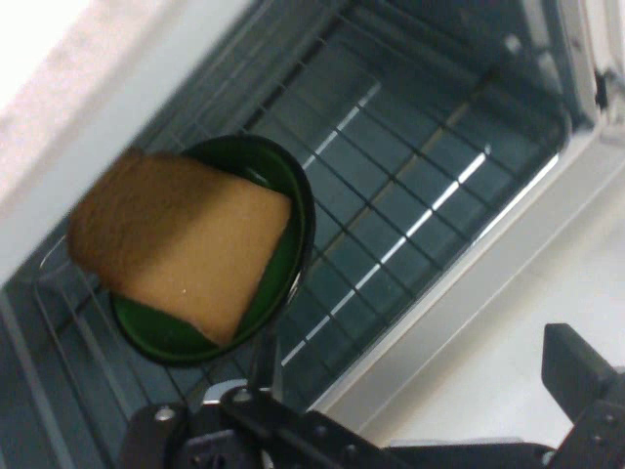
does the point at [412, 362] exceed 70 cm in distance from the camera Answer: No.
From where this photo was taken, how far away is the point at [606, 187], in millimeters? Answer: About 342 mm from the camera.
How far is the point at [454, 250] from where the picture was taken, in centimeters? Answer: Looks like 38.1 cm.
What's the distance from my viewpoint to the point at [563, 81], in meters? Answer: 0.318 m.
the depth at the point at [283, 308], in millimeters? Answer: Its depth is about 361 mm.
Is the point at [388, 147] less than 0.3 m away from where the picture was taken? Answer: No.
